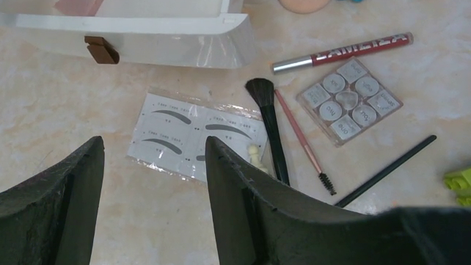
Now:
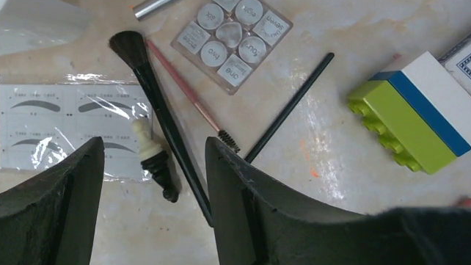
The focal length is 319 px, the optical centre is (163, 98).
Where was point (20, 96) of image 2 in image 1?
[161, 105]
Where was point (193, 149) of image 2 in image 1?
[294, 182]
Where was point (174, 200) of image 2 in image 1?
hidden
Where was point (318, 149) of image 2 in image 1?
hidden
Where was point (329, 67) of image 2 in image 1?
[429, 146]
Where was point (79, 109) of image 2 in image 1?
[206, 126]
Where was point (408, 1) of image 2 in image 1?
out of view
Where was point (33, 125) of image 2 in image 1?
[165, 129]
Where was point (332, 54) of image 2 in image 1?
[434, 137]
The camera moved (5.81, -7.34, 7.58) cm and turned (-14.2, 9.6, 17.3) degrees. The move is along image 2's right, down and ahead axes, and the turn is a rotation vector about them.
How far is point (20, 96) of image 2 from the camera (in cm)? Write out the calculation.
Same point in image 1: (161, 105)
Lens distortion: small
Corrected for the turn = (161, 105) rotated by (14.2, -9.6, -17.3) degrees = (97, 34)
Parallax in x = 97 - 20 = 77 px
Pixels from centre = 97 - 163 = -66 px
Depth = (focal length * move right - pixels from centre * move ahead) / parallax = (319 * 5.81 - (-66) * 7.58) / 77 = (1853.39 - (-500.28)) / 77 = 2353.67 / 77 = 30.6 cm
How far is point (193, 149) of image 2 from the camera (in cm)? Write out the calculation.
Same point in image 1: (294, 182)
Lens distortion: small
Corrected for the turn = (294, 182) rotated by (14.2, -9.6, -17.3) degrees = (240, 68)
Parallax in y = 68 - 149 = -81 px
Pixels from centre = 68 - 98 = -30 px
Depth = (focal length * move down - pixels from centre * move ahead) / parallax = (319 * (-7.34) - (-30) * 7.58) / (-81) = (-2341.46 - (-227.4)) / (-81) = -2114.06 / (-81) = 26.1 cm
